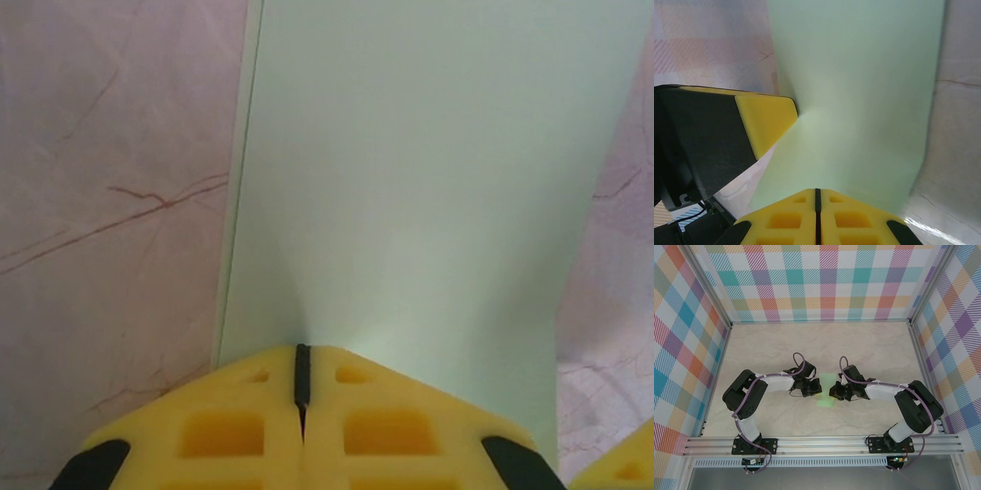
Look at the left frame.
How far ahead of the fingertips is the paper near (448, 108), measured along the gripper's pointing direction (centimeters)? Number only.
2
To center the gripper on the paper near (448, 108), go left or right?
right
